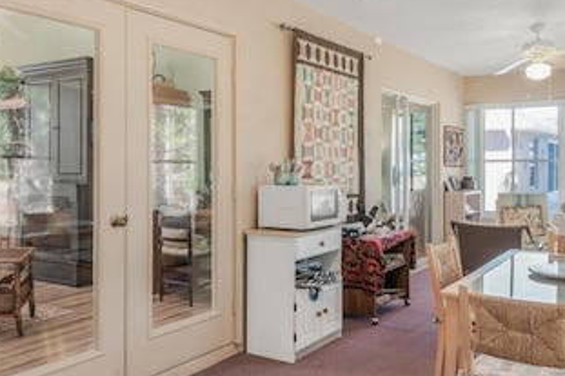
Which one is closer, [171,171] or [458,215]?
[171,171]

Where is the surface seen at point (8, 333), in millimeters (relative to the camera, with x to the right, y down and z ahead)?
(-1321, 697, 2748)

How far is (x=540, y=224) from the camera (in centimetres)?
643

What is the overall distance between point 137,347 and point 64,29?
1.83 meters

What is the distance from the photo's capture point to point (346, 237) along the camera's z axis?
468 cm

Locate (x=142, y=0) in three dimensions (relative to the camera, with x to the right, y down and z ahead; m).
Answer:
(-0.82, -1.11, 3.18)

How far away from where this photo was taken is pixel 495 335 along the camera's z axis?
1.98 metres

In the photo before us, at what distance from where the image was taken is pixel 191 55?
359 cm

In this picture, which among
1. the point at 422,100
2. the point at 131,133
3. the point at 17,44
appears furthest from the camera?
the point at 422,100

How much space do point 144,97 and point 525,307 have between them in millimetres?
2376

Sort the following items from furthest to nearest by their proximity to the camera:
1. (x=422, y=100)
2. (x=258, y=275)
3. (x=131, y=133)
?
(x=422, y=100), (x=258, y=275), (x=131, y=133)

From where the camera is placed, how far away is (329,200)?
415 centimetres

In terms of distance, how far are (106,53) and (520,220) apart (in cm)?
532

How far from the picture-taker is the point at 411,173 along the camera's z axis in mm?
6936

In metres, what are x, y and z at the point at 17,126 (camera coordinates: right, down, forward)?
(-1.30, -0.31, 2.73)

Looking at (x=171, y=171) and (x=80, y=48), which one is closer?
(x=80, y=48)

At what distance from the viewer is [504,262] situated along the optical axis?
10.7 ft

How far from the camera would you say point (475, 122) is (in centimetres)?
819

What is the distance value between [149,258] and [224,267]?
68cm

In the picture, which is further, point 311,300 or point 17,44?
point 311,300

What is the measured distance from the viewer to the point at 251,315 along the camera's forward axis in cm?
398

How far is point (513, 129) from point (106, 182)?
665cm

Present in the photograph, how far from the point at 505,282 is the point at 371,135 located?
10.3ft
